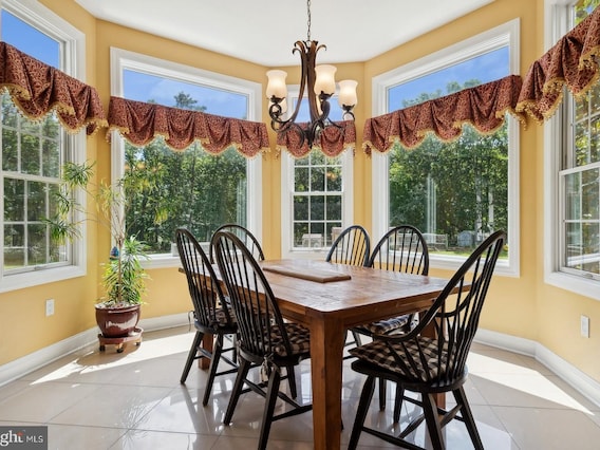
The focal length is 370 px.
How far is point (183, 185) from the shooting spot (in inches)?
158

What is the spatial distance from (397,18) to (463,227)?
79.7 inches

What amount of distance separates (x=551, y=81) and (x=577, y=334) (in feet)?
5.50

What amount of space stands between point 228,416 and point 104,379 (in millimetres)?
1133

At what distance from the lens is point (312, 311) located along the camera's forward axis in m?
1.49

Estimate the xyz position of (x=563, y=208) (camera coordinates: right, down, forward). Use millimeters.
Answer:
(1958, -121, 2699)

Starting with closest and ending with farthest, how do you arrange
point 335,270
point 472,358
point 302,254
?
point 335,270 < point 472,358 < point 302,254

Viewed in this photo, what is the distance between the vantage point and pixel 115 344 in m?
3.09

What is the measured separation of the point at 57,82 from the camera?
9.32 ft

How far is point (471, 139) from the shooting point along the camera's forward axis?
11.3ft

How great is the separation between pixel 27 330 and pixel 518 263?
12.6 feet

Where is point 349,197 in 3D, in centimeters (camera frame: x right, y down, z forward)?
(56, -32, 423)

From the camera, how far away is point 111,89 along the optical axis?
11.5 ft

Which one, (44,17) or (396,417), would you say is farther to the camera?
(44,17)

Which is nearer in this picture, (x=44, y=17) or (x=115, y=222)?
(x=44, y=17)

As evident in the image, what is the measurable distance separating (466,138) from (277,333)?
2645 millimetres

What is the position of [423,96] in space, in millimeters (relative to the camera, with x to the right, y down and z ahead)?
(1278, -1328, 3815)

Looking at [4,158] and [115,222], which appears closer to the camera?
[4,158]

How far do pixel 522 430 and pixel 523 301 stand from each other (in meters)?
1.36

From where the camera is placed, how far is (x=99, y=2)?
10.5 ft

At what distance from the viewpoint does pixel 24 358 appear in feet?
9.00

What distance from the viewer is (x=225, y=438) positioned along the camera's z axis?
6.24 feet

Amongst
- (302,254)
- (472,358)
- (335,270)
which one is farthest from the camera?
(302,254)
